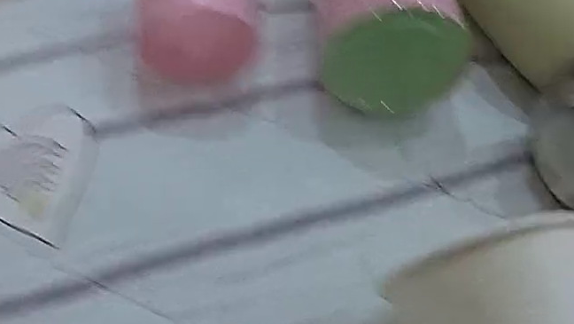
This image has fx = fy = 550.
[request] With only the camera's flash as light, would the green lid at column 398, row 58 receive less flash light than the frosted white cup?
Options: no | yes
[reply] yes
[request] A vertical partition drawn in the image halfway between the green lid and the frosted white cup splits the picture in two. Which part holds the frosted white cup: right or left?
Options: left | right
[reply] right
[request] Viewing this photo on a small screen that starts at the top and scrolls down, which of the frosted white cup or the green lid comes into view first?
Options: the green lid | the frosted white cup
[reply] the green lid
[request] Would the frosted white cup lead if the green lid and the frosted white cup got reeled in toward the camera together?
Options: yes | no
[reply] yes
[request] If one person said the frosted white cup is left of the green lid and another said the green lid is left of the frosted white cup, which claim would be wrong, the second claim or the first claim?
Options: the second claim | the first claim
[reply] the first claim
